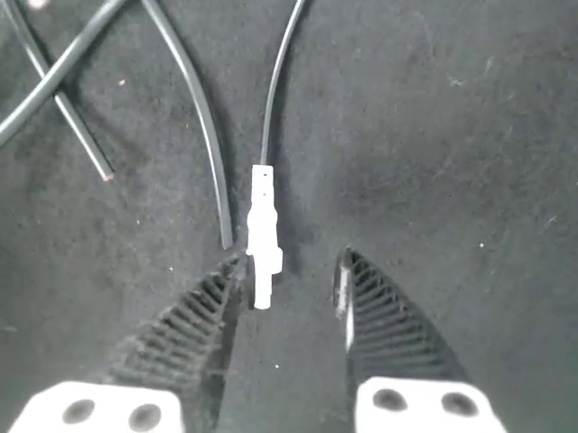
Question: Point 181,118 is how far from point 13,357?
a) 3 cm b) 8 cm c) 13 cm d) 5 cm
Answer: c) 13 cm

Question: Say which is nearer to the lens: point 14,21 or point 13,357.
a) point 14,21 b) point 13,357
Answer: a) point 14,21

Question: How far into the scene is point 562,50, counting from the camera?
a) 5 cm b) 8 cm c) 25 cm d) 14 cm
Answer: d) 14 cm

Question: How much further from the lens than point 316,137 is point 50,320?
a) 4 cm b) 2 cm
Answer: b) 2 cm

